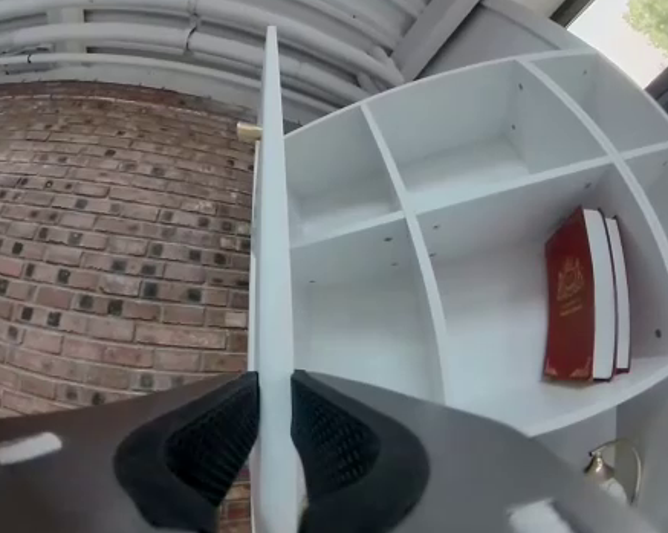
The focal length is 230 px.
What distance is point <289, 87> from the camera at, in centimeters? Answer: 94 centimeters
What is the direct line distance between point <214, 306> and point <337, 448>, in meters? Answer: 0.60 meters
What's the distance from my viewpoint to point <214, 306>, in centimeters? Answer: 57 centimeters
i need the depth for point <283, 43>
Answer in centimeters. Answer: 82 centimeters
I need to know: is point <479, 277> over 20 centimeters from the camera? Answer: Yes
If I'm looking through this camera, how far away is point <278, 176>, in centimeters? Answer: 13 centimeters
